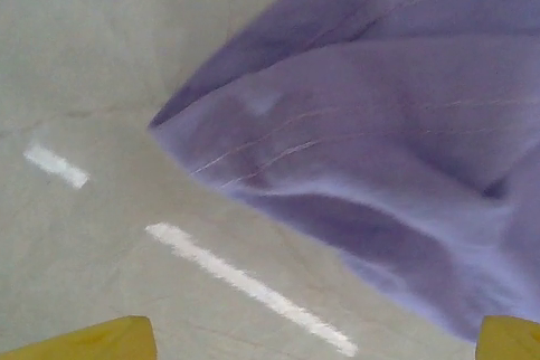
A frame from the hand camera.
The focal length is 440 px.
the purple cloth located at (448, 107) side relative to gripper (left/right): Right.
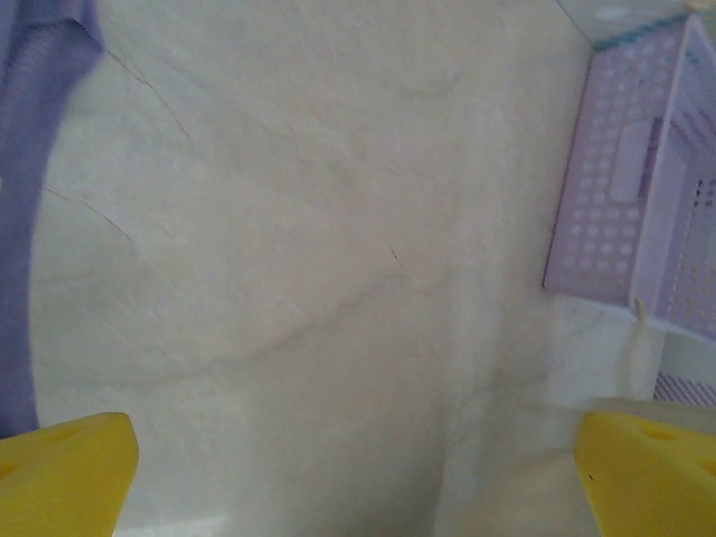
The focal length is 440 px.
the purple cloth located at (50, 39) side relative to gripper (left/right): Left.
